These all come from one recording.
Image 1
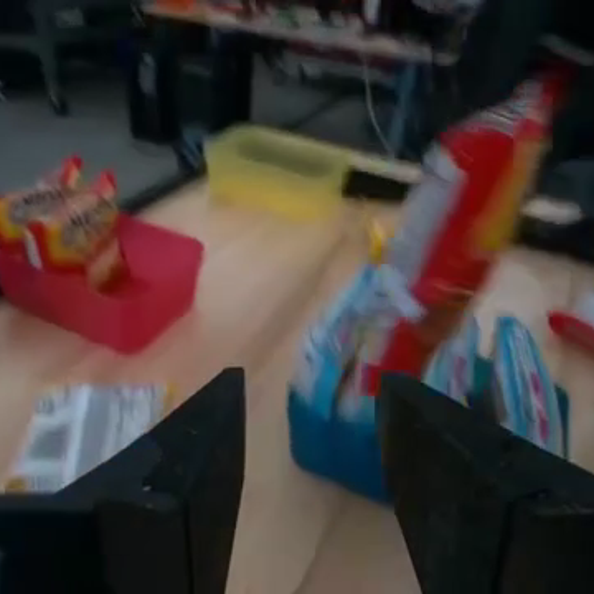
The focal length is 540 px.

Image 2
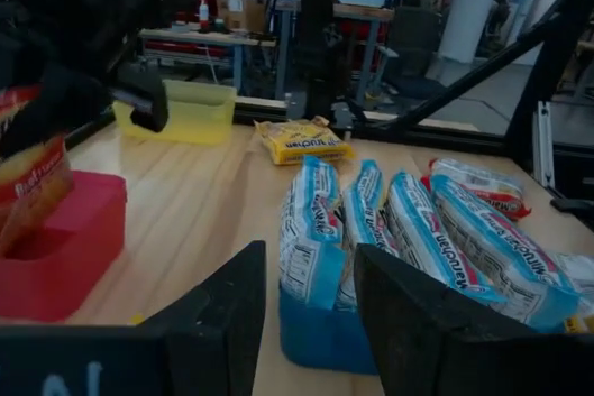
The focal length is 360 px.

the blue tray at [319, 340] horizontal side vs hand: right
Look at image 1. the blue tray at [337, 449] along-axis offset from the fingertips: 206 millimetres
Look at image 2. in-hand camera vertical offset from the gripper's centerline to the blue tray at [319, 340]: 110 millimetres down
